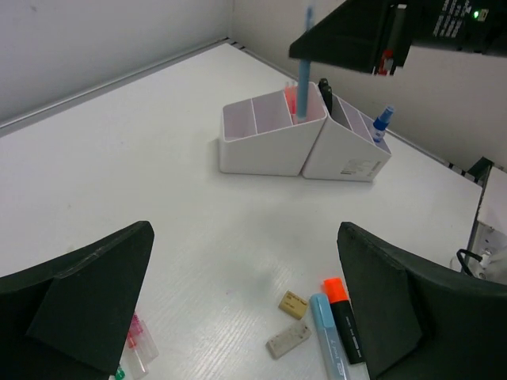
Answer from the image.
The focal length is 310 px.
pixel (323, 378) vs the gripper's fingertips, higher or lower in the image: lower
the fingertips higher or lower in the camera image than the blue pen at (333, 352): higher
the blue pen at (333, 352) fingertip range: 28.9 cm
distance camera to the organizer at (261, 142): 47.1 cm
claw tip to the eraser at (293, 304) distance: 27.5 cm
